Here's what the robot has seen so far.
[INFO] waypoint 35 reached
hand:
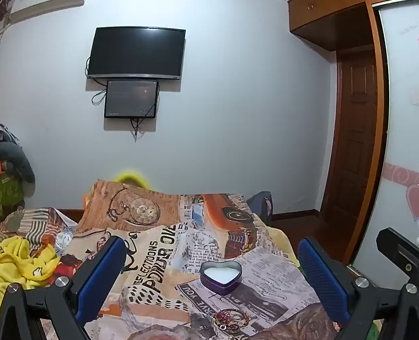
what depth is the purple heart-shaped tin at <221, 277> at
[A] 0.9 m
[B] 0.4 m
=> [B]
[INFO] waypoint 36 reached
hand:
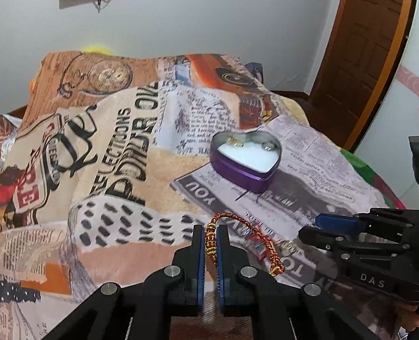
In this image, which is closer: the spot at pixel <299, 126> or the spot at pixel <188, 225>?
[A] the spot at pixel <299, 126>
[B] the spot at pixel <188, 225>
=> [B]
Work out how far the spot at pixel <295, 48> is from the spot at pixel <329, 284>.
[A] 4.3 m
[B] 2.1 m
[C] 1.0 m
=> [B]
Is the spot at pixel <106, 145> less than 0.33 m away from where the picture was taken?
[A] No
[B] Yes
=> [B]
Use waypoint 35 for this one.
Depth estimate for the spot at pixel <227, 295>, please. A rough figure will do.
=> 0.4 m.
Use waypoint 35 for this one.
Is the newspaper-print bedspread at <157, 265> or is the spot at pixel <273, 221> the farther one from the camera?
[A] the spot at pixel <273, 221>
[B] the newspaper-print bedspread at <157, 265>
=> [A]
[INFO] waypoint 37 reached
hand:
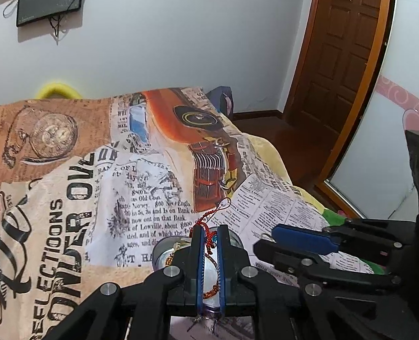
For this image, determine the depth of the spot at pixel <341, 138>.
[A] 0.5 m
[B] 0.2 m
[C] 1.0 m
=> [C]
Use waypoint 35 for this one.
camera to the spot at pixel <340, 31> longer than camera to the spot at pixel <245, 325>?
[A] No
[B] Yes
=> [B]
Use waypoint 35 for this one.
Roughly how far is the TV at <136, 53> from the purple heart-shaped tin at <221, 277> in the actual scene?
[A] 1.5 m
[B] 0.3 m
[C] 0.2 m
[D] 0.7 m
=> [A]
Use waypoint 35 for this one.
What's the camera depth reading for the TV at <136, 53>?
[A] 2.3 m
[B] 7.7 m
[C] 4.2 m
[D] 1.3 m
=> [D]
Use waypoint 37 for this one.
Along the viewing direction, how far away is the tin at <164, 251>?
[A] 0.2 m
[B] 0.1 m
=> [A]
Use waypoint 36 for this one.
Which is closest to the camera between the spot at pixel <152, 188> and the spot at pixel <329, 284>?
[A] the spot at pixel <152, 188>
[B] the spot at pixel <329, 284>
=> [B]
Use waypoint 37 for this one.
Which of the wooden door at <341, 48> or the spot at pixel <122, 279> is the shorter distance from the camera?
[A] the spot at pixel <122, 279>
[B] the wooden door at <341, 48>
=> [A]
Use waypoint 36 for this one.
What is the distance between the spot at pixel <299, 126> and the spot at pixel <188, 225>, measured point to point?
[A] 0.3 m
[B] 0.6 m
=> [A]
